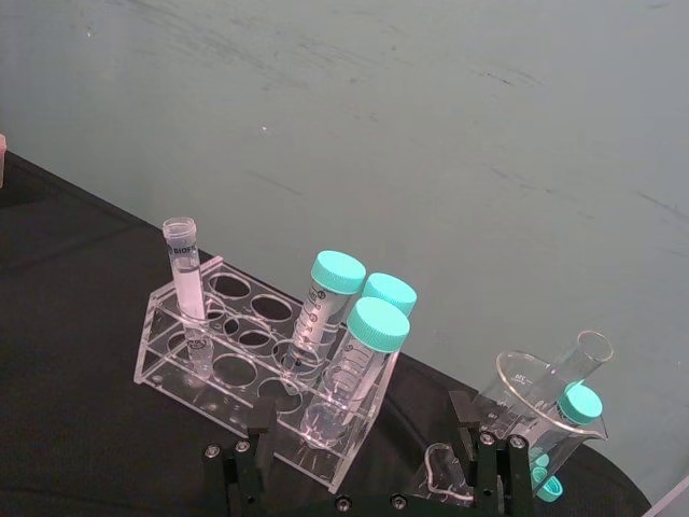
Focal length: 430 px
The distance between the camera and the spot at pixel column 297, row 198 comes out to 80.3 cm.
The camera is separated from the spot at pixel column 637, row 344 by 71.7 cm.
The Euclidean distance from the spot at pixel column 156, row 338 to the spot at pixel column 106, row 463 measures 8.1 cm.
